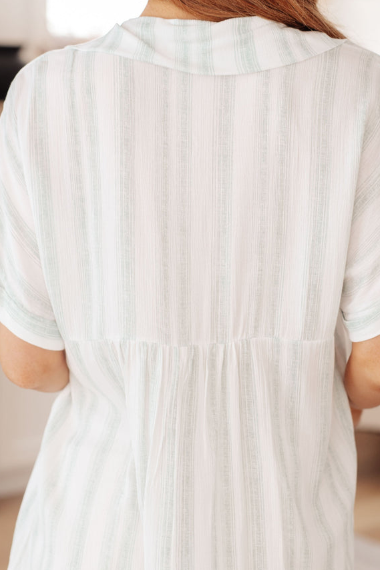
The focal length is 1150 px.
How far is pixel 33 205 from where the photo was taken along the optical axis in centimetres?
94

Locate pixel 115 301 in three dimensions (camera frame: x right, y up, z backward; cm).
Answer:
(-6, -1, -95)

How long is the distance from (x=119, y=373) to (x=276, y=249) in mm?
169

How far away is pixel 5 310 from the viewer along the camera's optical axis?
985 mm

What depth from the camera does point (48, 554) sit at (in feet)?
3.37

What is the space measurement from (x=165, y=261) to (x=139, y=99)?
0.13m

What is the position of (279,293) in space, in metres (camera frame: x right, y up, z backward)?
(0.07, -0.01, -0.96)

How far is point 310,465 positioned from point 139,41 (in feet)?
1.28

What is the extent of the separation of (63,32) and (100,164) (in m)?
3.30

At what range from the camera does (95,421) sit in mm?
1011

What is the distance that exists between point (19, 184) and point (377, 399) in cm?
38

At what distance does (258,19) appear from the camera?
36.4 inches

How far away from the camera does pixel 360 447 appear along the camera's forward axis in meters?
4.48

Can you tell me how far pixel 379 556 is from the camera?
333 cm

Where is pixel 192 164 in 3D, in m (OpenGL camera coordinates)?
(0.00, 0.10, -0.93)

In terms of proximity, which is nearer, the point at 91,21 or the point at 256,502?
the point at 256,502

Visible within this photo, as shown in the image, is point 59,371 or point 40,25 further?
point 40,25

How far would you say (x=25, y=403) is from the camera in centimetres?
389

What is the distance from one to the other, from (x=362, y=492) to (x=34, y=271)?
317 cm

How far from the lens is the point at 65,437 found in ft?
3.40
